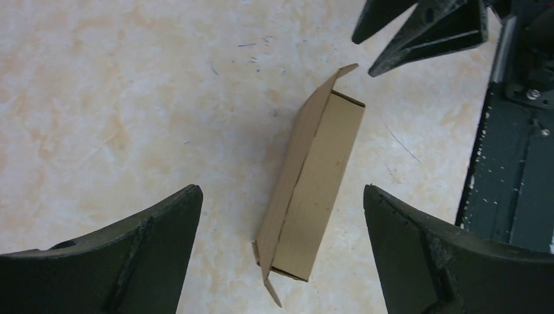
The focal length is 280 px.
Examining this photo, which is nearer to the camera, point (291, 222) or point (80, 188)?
point (291, 222)

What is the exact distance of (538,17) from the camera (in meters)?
0.369

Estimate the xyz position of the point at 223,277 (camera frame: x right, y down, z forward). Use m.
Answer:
(-0.070, 0.146, 0.342)

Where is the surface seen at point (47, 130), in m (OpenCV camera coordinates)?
(-0.296, -0.033, 0.353)

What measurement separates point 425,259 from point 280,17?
1.232 feet

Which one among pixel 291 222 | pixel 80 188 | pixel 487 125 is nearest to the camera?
pixel 291 222

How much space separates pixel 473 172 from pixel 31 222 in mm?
562

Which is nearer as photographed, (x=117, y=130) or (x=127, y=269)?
(x=127, y=269)

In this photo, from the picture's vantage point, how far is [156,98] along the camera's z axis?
0.364 meters

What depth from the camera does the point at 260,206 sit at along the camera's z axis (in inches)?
13.91

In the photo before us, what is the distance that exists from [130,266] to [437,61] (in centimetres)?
43.2

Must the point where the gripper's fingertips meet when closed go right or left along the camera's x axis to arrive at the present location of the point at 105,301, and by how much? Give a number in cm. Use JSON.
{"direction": "left", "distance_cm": 4.4}

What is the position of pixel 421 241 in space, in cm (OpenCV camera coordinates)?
(4.3, 2.6, 8.7)

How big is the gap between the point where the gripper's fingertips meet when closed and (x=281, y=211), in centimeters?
11.9

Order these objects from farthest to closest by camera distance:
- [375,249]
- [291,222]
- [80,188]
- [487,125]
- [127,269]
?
[487,125], [80,188], [291,222], [375,249], [127,269]

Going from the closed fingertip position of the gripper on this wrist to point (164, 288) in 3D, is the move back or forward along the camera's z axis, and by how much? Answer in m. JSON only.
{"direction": "back", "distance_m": 0.045}

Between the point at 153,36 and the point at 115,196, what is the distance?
0.702 feet

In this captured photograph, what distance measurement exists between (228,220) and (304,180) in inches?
5.23

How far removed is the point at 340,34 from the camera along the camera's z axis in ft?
1.264

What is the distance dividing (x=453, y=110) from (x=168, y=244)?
398 millimetres

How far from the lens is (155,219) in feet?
0.316

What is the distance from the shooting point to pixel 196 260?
343 mm

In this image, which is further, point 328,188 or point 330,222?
point 330,222

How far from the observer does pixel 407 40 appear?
184mm

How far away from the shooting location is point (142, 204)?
34.8cm

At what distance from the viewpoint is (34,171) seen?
1.136 ft

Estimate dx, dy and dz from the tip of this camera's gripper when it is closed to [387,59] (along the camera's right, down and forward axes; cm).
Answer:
(7.8, -9.1, 6.0)
